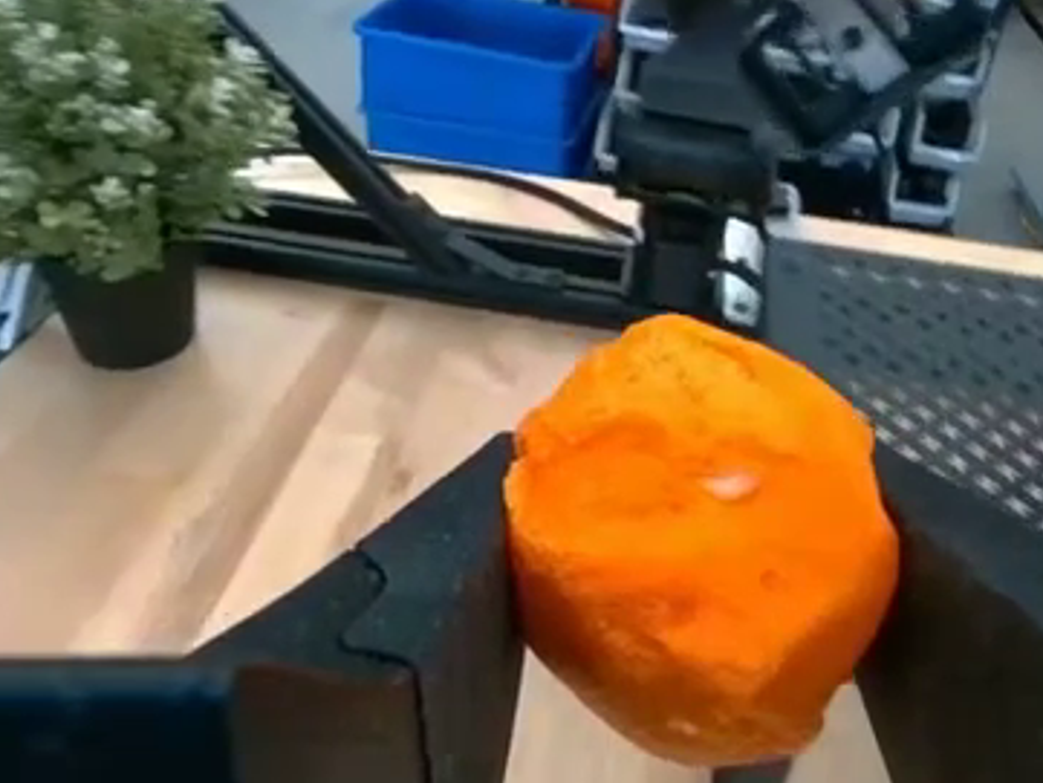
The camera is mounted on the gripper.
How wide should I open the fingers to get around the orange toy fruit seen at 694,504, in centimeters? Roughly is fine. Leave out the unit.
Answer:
4
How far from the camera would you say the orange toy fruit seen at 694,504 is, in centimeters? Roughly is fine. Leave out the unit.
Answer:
8
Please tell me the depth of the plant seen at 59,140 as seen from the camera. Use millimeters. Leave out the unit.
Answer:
404
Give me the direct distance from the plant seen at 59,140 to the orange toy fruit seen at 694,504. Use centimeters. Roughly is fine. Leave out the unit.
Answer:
41
